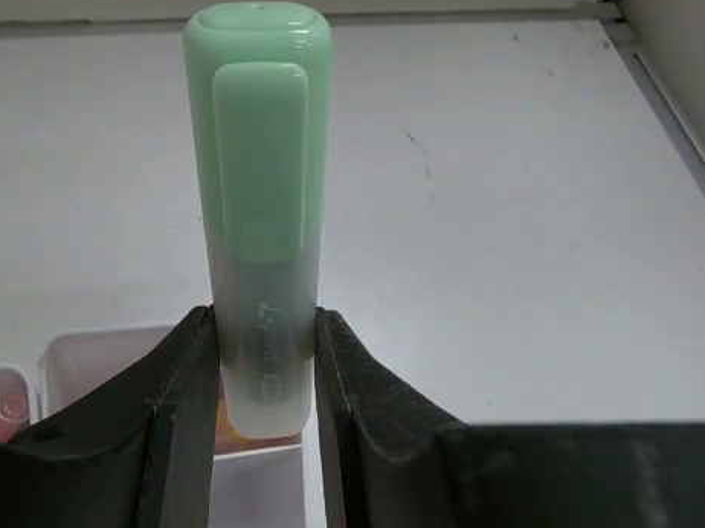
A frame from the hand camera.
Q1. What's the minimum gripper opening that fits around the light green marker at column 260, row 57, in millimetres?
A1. 22 mm

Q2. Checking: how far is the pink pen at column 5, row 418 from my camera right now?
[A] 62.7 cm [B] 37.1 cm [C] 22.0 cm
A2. C

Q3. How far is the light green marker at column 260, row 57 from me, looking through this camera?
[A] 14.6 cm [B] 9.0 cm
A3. B

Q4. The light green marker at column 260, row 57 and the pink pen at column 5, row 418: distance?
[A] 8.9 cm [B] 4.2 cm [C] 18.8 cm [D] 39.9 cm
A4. C

